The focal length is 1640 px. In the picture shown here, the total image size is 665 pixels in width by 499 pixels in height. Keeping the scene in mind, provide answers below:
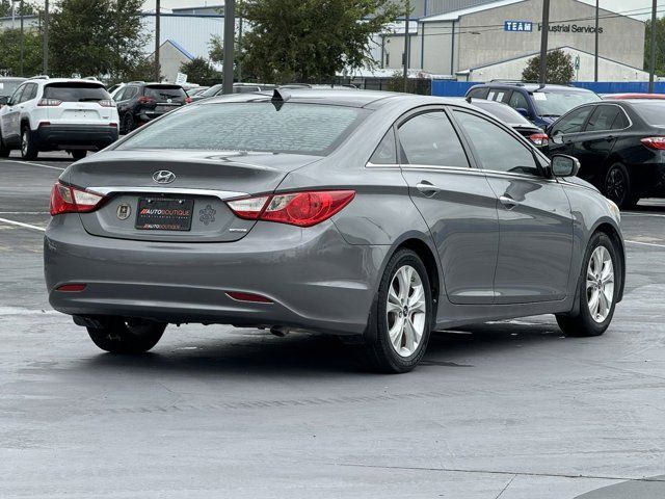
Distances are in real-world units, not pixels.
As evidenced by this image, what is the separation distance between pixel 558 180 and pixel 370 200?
229cm

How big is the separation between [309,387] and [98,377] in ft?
3.48

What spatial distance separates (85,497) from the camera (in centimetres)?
552

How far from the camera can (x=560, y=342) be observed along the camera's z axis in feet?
33.4

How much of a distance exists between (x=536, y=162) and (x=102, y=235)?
304 centimetres

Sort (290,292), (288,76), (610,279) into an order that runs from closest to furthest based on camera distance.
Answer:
(290,292) → (610,279) → (288,76)

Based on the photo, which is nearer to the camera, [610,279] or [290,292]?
[290,292]

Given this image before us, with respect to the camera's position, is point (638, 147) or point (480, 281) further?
point (638, 147)

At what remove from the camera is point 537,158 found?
33.1ft

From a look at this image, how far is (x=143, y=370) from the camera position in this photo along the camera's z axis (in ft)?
27.8

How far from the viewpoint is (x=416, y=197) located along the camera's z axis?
28.3 feet

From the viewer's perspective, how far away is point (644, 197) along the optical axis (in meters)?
23.9

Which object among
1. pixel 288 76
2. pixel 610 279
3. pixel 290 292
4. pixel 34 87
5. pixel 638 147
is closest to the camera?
pixel 290 292

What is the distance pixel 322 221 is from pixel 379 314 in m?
0.59

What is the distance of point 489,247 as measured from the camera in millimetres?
9266

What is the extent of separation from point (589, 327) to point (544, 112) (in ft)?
71.0

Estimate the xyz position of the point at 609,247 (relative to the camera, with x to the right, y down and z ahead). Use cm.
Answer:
(179, -1, 1062)

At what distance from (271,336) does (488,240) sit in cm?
163

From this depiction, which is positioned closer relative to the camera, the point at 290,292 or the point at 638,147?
the point at 290,292

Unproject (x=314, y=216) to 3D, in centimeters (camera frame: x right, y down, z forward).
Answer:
(-9, -16, 800)

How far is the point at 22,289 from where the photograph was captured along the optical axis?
12102 mm

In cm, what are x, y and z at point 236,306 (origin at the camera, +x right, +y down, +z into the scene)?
(-46, 27, 793)

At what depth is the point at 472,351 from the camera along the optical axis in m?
9.60
